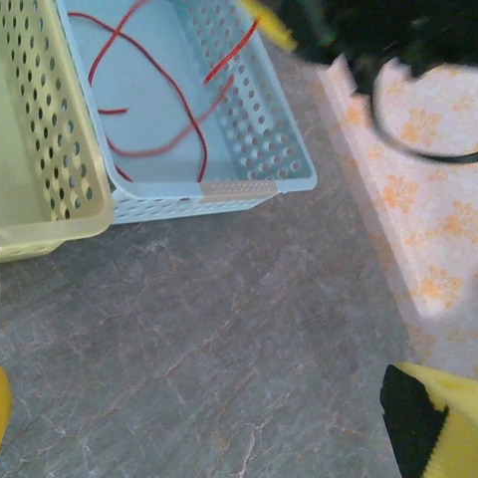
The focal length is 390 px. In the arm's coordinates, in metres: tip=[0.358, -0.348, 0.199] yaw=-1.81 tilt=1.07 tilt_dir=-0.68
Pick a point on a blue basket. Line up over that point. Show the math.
Blue basket: pixel (258, 154)
Where the gripper would land: (5, 414)
Error right in the image ≈ 0.180 m
Error up in the image ≈ 0.242 m
Image right, in the arm's axes = (cos(yaw), sin(yaw)) = (cos(-1.81), sin(-1.81)) = (-0.237, -0.972)
Image up, in the arm's axes = (-sin(yaw), cos(yaw)) = (0.972, -0.237)
Move = error right × image right + error up × image up = 0.180 × (-0.237, -0.972) + 0.242 × (0.972, -0.237) = (0.193, -0.232) m
New position = tip + move = (0.358, -0.348) + (0.193, -0.232) = (0.551, -0.580) m
Length of the move = √(0.193² + (-0.232)²) = 0.302 m
Lined up already (within 0.02 m)? 0.302 ≥ 0.02, so no
